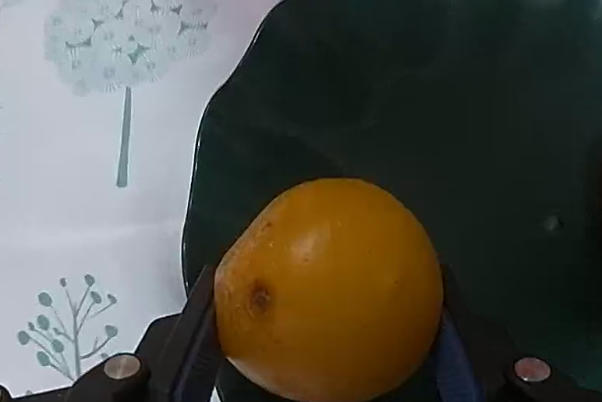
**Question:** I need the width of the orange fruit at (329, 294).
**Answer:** About 4.7 centimetres.

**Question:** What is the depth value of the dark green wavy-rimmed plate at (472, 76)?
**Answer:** The depth is 17.8 centimetres.

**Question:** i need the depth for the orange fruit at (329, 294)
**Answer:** 8.8 centimetres, roughly.

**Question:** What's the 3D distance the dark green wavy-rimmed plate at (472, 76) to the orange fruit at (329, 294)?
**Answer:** Approximately 12.0 centimetres.

